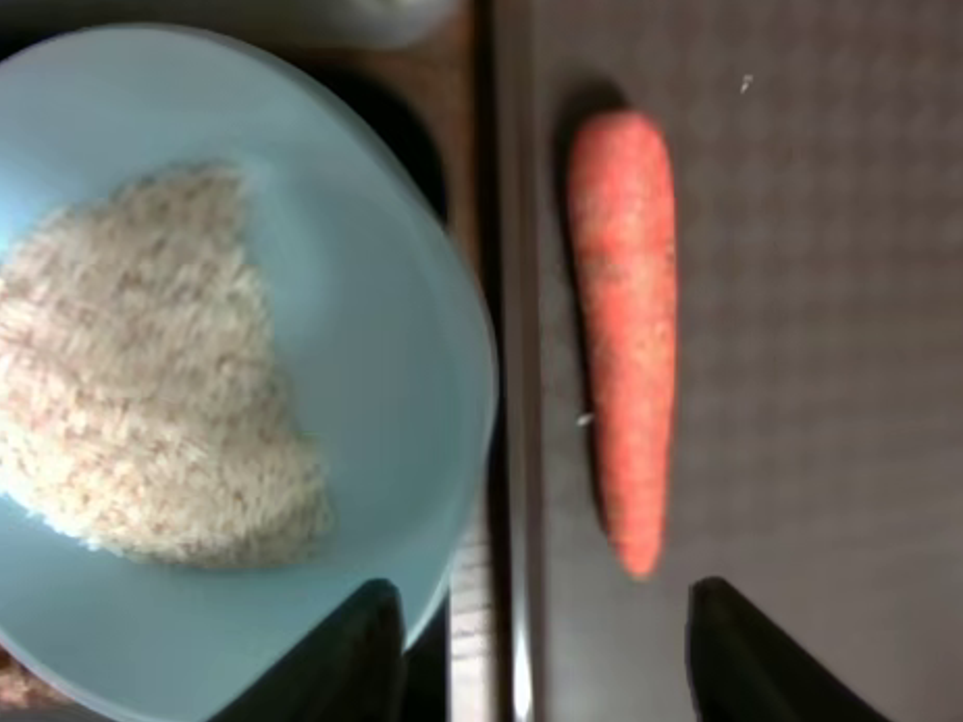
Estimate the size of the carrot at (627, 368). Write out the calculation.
Real size ≈ 13.3 cm
Edge pixels: (616, 112), (637, 576)
Apparent size = √((637 - 616)² + (576 - 112)²) = 464 px
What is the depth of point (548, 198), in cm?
19.5
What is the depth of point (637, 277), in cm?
17.8
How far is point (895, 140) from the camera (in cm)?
23.2
